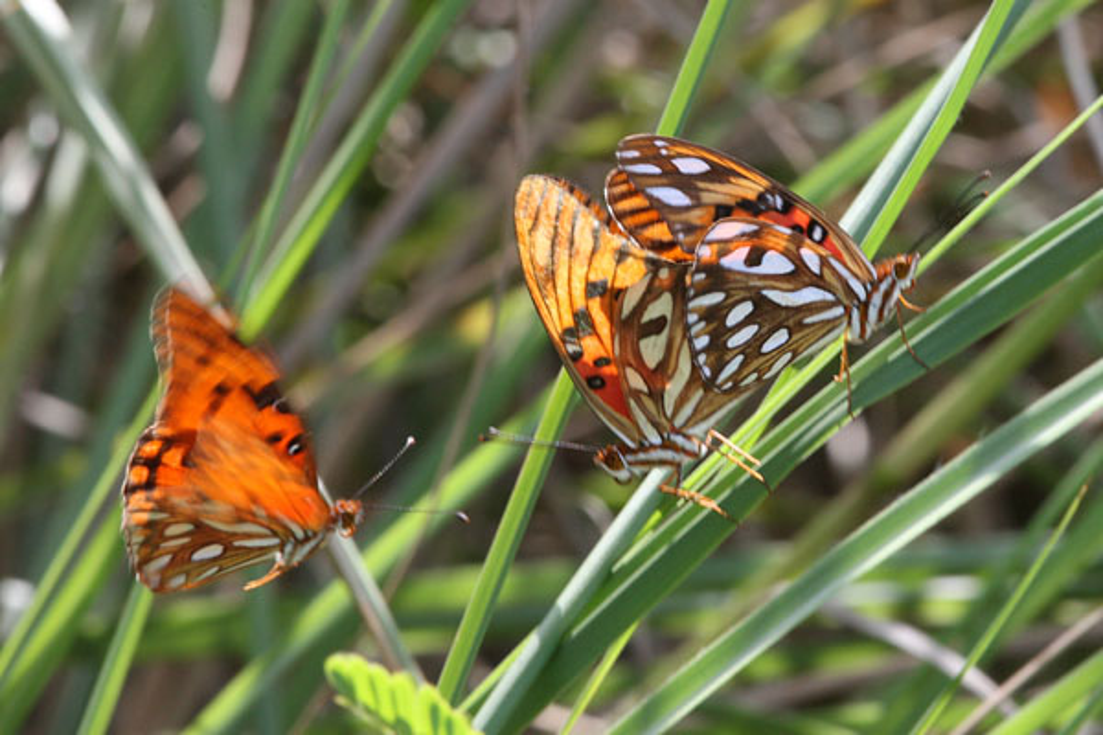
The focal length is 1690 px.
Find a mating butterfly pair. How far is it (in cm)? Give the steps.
Pixel: (688, 293)
Edges: (534, 300), (912, 282)
Apparent size = √((912 - 534)² + (300 - 282)²) = 378 px
True size ≈ 4.6 cm
Depth = focal length × true size / apparent size = 1690 × 4.6 / 378 = 20.6 cm
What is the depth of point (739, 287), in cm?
20.9
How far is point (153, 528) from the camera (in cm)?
20.0
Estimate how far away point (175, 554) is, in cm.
20.3
